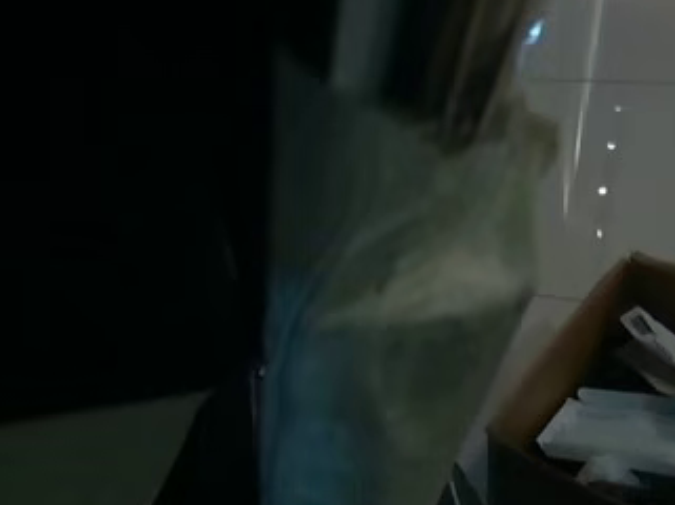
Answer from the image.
The box at pixel (631,356) — depth? No need to be exact.
=> 0.87 meters
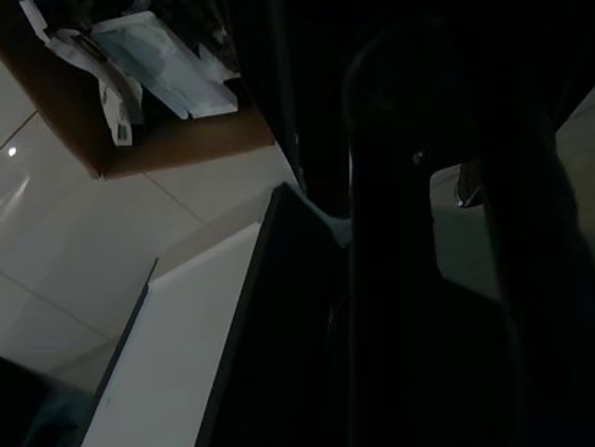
The open cardboard box at pixel (165,143) — depth? No need to be exact.
=> 0.83 meters
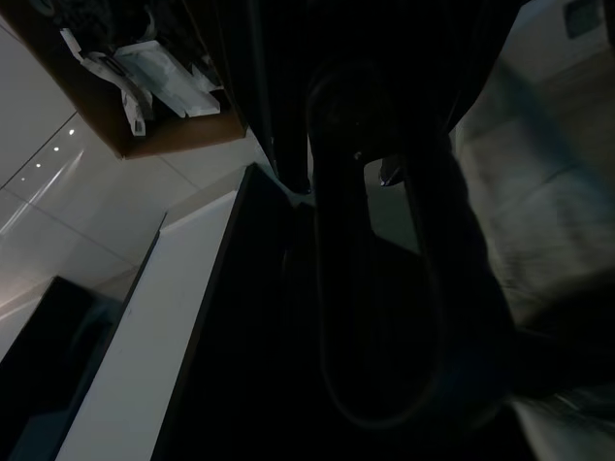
Point (106,366) — depth? No need to be exact.
=> 0.81 meters
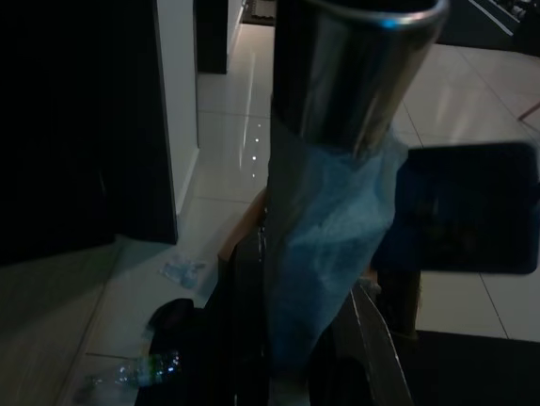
Point (187,230) — depth? No need to be exact.
=> 1.07 meters
